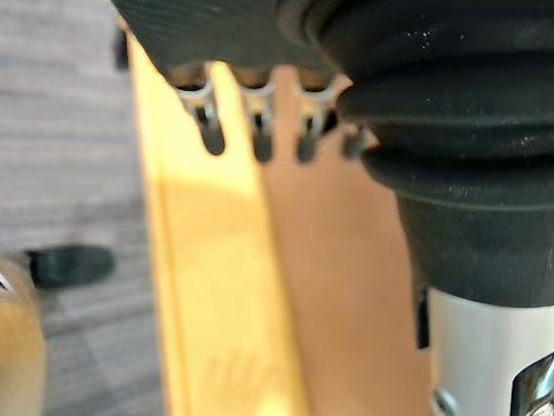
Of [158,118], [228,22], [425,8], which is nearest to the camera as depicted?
[425,8]

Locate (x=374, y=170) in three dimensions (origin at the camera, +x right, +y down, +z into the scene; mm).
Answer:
(24, -9, 75)

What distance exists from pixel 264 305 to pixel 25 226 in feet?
1.247

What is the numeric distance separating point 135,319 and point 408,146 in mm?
547

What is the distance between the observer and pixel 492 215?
0.056m

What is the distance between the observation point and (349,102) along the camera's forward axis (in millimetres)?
68

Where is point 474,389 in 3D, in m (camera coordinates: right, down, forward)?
(0.048, 0.044, 0.072)

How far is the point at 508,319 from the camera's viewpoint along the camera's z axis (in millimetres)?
62

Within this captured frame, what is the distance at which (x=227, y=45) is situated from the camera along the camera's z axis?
0.292 feet

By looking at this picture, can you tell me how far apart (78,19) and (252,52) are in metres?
0.667

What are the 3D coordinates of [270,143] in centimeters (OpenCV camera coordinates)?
(-0.4, -4.0, 18.7)

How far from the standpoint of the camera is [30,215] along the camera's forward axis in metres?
0.451

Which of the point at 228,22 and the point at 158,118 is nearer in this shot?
the point at 228,22

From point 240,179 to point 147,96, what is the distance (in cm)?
16.5

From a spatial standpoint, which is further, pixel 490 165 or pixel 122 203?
pixel 122 203

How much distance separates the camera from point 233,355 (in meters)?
0.370

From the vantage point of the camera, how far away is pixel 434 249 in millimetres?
69

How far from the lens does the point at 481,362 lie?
0.068 meters

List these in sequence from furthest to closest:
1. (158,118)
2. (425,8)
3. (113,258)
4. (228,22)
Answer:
(113,258)
(158,118)
(228,22)
(425,8)

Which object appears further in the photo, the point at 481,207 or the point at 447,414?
the point at 447,414

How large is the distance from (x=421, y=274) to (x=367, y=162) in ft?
0.102

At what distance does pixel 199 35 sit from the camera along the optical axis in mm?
84

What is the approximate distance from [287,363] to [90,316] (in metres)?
0.319
